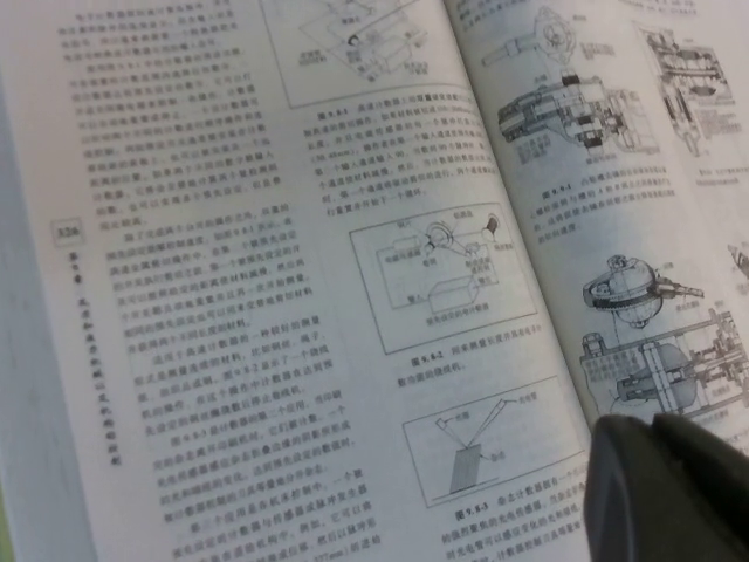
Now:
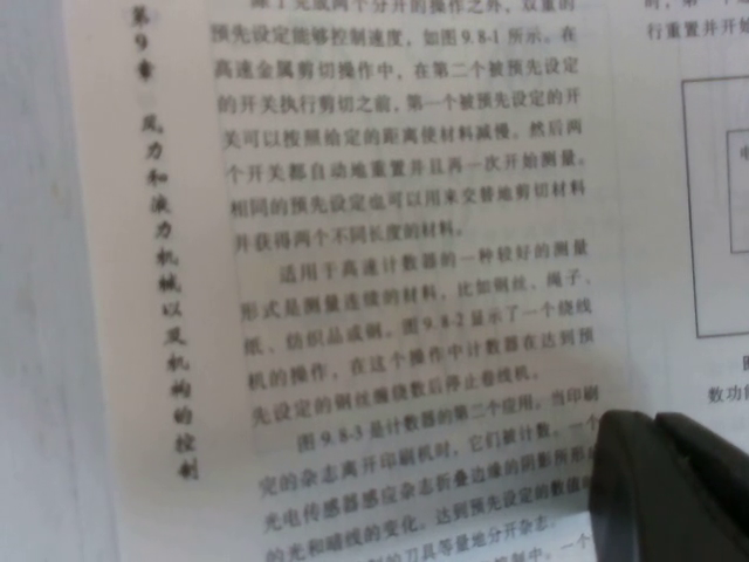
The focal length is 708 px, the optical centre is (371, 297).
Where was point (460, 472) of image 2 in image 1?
[266, 443]
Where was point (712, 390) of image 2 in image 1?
[399, 380]
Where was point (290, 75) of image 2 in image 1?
[146, 267]
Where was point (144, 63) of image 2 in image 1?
[74, 276]
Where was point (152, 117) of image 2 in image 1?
[81, 299]
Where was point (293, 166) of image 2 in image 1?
[153, 308]
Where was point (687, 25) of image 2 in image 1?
[346, 206]
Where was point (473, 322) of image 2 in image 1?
[260, 366]
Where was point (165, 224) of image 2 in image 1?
[94, 346]
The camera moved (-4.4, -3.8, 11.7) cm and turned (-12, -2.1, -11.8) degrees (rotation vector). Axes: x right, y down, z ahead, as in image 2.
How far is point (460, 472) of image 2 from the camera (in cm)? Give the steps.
Same point in image 1: (266, 443)
Lens distortion: small
With the camera's turn undone = (266, 443) rotated by (12, 2.1, 11.8) degrees = (282, 272)
Disparity in y = 272 - 472 = -200 px
Pixels from centre = 272 - 297 = -25 px
Depth = (focal length × move down - pixels from centre × move ahead) / disparity = (708 × (-3.8) - (-25) × 11.7) / (-200) = (-2690.4 - (-292.5)) / (-200) = -2397.9 / (-200) = 12.0 cm
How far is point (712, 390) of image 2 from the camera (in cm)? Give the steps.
Same point in image 1: (399, 380)
Lens distortion: small
With the camera's turn undone = (399, 380) rotated by (12, 2.1, 11.8) degrees = (423, 239)
Disparity in x = 423 - 712 = -289 px
Pixels from centre = 423 - 371 = 52 px
Depth = (focal length × move right - pixels from centre × move ahead) / disparity = (708 × (-4.4) - 52 × 11.7) / (-289) = (-3115.2 - 608.4) / (-289) = -3723.6 / (-289) = 12.9 cm
